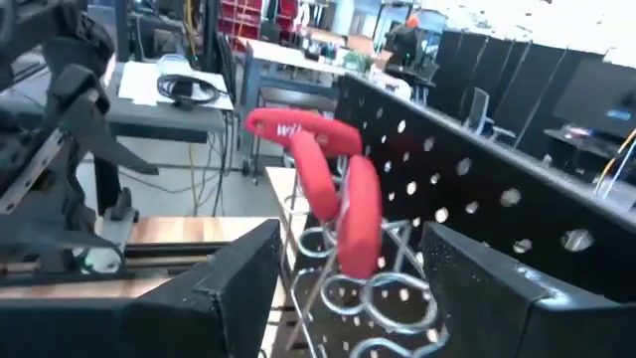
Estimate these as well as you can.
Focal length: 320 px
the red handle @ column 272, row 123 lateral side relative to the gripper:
left
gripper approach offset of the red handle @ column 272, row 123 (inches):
4.0
